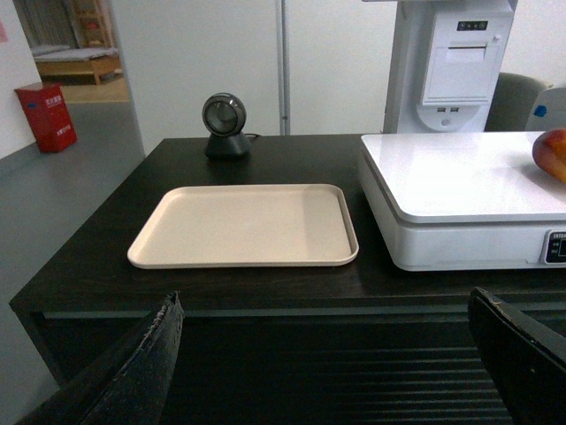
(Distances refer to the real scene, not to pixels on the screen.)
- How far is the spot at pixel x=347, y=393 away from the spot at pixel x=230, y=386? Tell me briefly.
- Around 15.1 centimetres.
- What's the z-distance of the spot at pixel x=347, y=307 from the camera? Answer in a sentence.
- It's roughly 40.2 centimetres from the lens.
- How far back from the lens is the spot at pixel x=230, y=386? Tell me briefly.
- Around 45.2 centimetres.
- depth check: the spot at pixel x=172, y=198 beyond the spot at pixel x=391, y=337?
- Yes
